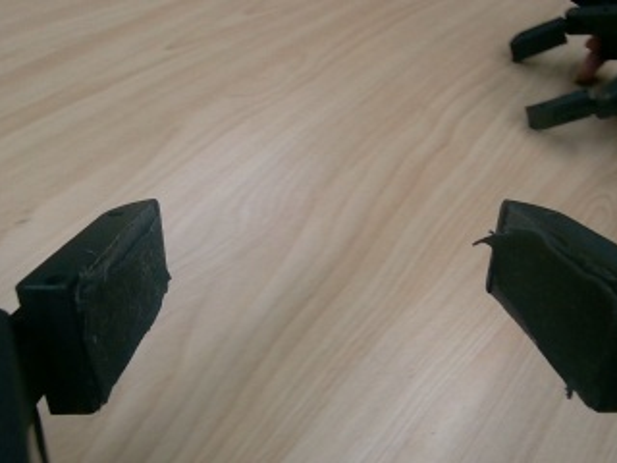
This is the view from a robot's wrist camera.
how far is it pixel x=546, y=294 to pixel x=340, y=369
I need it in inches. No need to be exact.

Going straight from pixel x=546, y=294 to pixel x=340, y=369 covers 6 in.

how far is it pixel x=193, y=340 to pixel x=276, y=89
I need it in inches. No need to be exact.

Going straight from pixel x=193, y=340 to pixel x=276, y=89 covers 7 in.

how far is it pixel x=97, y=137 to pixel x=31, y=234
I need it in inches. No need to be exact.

Going straight from pixel x=97, y=137 to pixel x=31, y=234 covers 3 in.

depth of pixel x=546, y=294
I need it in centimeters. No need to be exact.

In camera coordinates, pixel x=546, y=294 has a depth of 8 cm.

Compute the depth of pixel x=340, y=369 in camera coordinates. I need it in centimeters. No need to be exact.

The distance from the camera to pixel x=340, y=369 is 21 cm.

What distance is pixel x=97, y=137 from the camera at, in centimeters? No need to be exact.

In this image, the depth of pixel x=97, y=137 is roughly 25 cm.

